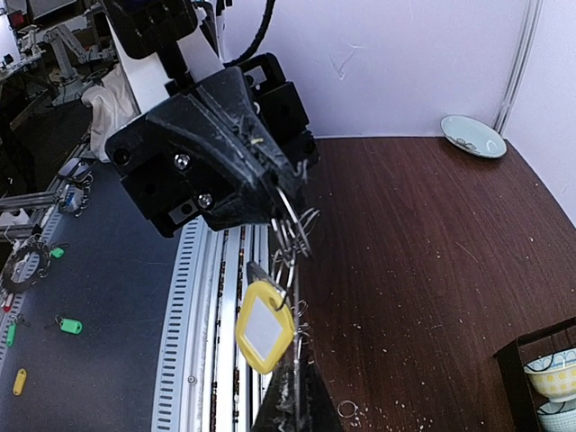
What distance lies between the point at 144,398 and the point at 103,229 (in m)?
0.350

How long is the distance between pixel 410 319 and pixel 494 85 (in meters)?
0.715

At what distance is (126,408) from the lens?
0.316 m

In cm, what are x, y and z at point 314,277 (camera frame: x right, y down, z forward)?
(3.4, 9.9, 46.3)

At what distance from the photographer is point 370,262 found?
0.478m

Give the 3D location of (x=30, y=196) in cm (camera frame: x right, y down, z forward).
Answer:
(-70.2, -4.5, 61.0)

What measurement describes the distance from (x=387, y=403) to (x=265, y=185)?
0.373 m

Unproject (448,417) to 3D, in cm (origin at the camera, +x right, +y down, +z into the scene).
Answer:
(20.3, 26.5, 30.0)

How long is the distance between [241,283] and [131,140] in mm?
366

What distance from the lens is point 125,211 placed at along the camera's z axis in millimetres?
570

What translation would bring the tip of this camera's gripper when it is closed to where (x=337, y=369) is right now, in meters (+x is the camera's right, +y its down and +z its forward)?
(0.058, 0.150, 0.271)

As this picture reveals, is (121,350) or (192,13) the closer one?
(192,13)

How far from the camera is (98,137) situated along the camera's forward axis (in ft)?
2.114

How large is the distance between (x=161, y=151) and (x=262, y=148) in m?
0.069

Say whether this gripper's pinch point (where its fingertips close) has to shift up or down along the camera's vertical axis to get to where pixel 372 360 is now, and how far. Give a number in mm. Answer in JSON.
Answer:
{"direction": "down", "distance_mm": 142}

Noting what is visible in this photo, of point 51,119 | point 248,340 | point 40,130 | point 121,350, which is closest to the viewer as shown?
point 248,340

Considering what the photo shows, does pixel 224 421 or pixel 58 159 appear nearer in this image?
pixel 224 421

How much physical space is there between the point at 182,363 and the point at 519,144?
951 mm

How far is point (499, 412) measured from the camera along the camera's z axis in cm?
28.9

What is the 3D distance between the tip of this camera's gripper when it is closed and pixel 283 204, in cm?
5.8

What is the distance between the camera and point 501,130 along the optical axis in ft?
2.500

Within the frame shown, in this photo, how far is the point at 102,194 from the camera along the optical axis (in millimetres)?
610

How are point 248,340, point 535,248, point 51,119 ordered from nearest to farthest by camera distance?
point 248,340 < point 535,248 < point 51,119

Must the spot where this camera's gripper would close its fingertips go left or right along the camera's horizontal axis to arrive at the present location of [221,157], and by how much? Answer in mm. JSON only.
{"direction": "left", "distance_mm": 22}

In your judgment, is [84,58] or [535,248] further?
[84,58]

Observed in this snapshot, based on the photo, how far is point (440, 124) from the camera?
79.0 centimetres

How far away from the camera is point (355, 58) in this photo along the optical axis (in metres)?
0.653
